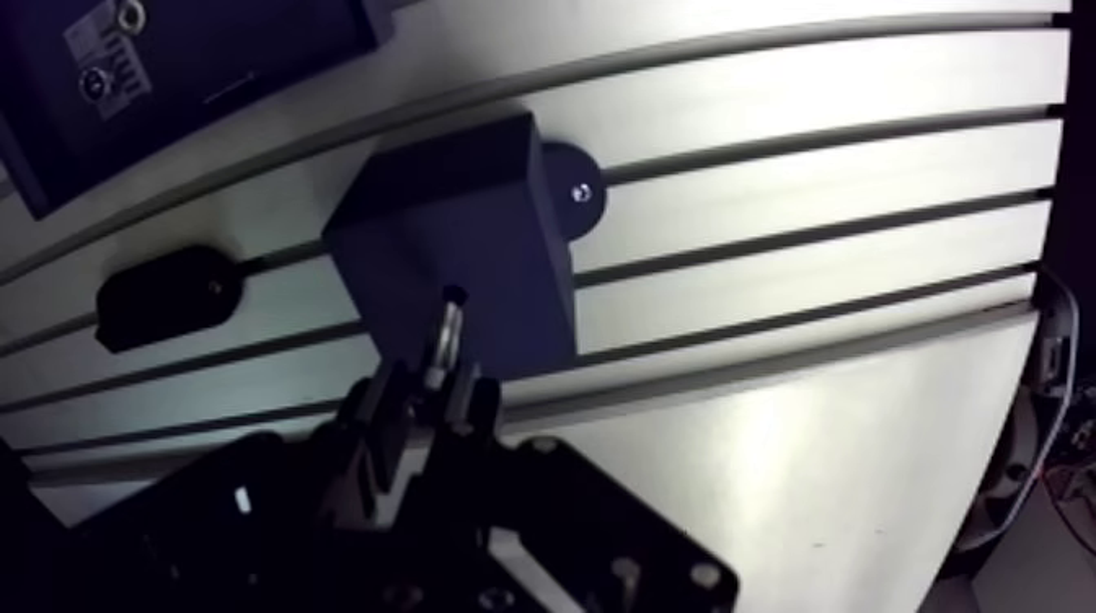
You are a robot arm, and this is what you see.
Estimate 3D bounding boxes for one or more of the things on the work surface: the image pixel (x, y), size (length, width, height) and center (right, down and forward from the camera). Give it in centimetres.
1. black plastic part: [190, 289], [9.6, 3.9, 2.9], [-20.4, -0.6, 28.7] cm

